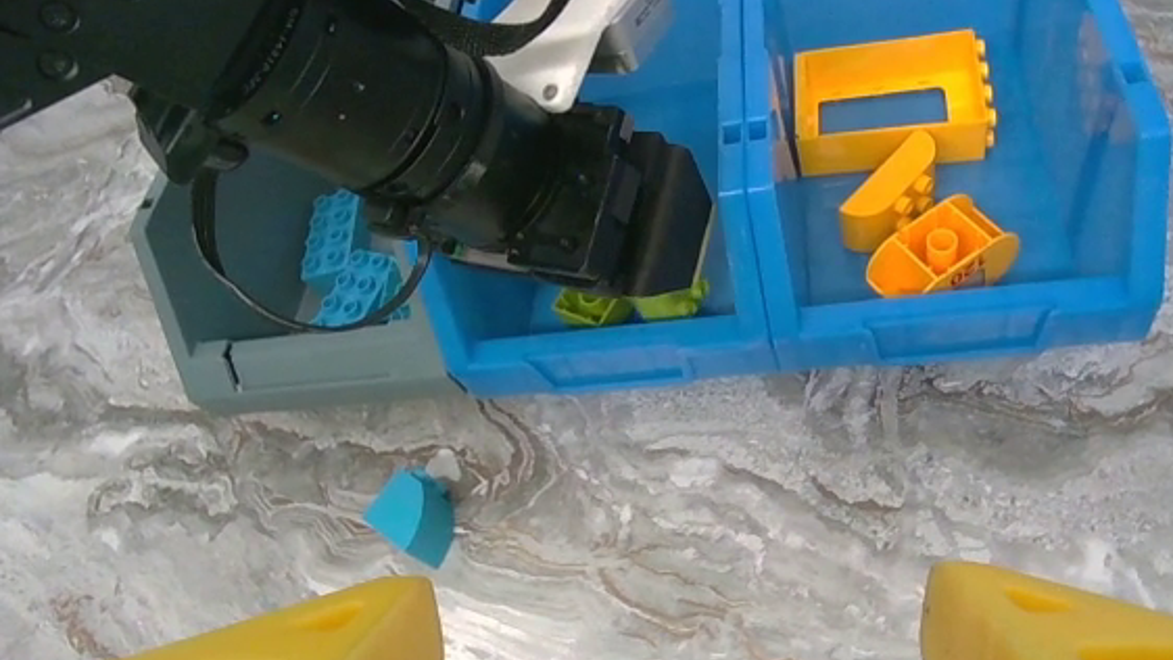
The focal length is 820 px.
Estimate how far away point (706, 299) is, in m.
0.415
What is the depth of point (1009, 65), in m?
0.454
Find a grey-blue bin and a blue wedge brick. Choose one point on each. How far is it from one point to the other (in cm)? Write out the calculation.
Grey-blue bin: at (207, 351), depth ≈ 41.6 cm
Blue wedge brick: at (412, 516), depth ≈ 37.1 cm
Offset in the image plane ≈ 14.0 cm
Depth offset = 41.6 - 37.1 = 4.5 cm
Distance = sqrt(offset in the image plane^2 + depth offset^2) = sqrt(14.0^2 + 4.5^2) = 14.7 cm
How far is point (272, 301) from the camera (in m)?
0.478
